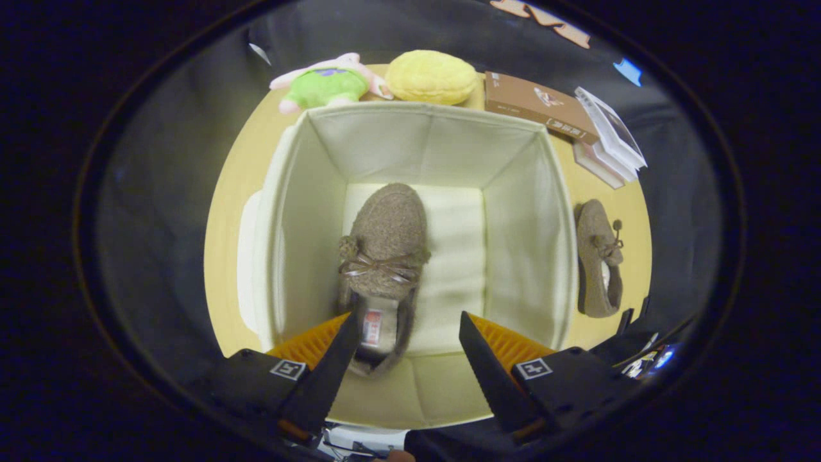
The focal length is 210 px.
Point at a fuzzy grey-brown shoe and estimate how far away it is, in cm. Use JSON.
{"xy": [383, 249], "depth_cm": 20.0}
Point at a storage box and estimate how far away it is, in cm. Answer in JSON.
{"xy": [474, 158], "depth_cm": 19.5}
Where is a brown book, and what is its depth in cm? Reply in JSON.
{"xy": [517, 98], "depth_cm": 29.4}
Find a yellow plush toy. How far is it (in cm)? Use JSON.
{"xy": [414, 82], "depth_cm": 24.1}
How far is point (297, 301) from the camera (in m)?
0.13
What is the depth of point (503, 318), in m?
0.20
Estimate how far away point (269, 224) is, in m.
0.10
